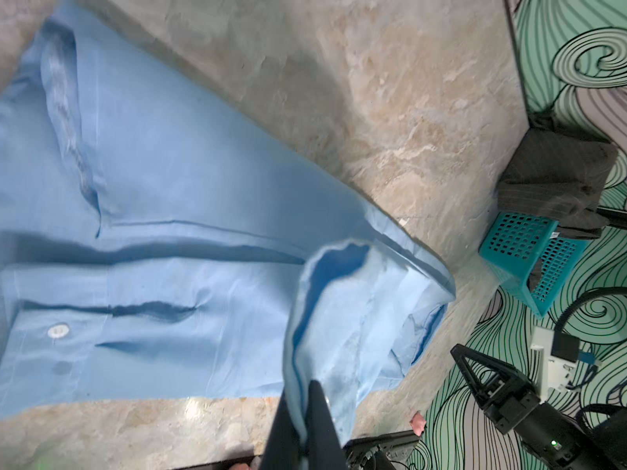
Judging by depth only, is the surface at 93,301 nearer to the viewer than the surface at 187,311? Format: JSON Answer: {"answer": true}
Judging by depth only, is the surface at 420,91 nearer to the viewer than the surface at 285,198? Format: JSON Answer: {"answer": false}
Judging by depth only, is the surface at 493,273 nearer to the viewer than the surface at 185,351? Format: JSON Answer: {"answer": false}
How far into the scene is the surface at 200,385, counting from the camera, in centimetres? Format: JSON Answer: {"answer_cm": 26.0}
Kindly provide the distance between the surface at 493,273 and the surface at 93,301. [centimetres] Format: JSON Answer: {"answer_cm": 78.5}
